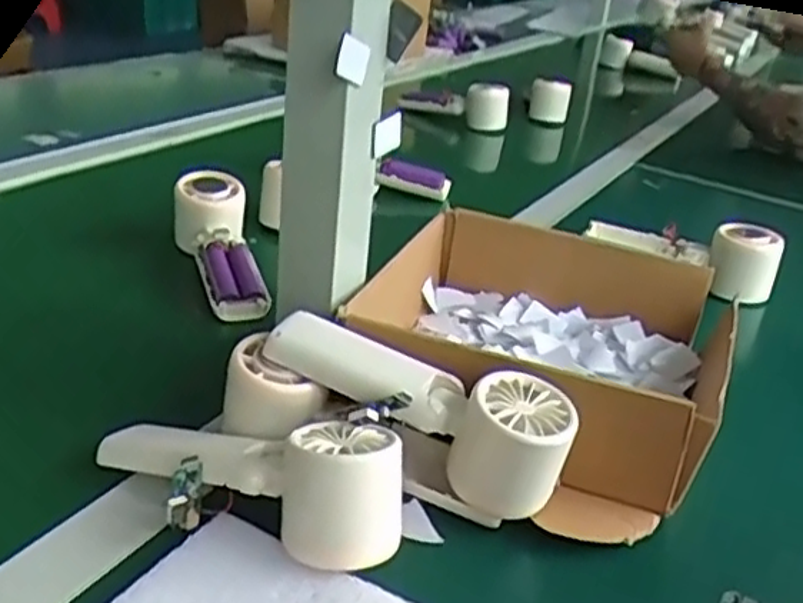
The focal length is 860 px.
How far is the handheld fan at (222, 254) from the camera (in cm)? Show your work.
Endpoints: (198, 168), (235, 322)
Physical size ~ 12.6 cm
Apparent size = sqrt((235 - 198)**2 + (322 - 168)**2) = 158 px
Distance = focal length * physical size / apparent size = 860 * 12.6 / 158 = 68.6 cm
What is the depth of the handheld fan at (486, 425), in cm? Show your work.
Endpoints: (265, 343), (564, 465)
Physical size ~ 17.2 cm
Apparent size = sqrt((564 - 265)**2 + (465 - 343)**2) = 323 px
Distance = focal length * physical size / apparent size = 860 * 17.2 / 323 = 45.8 cm
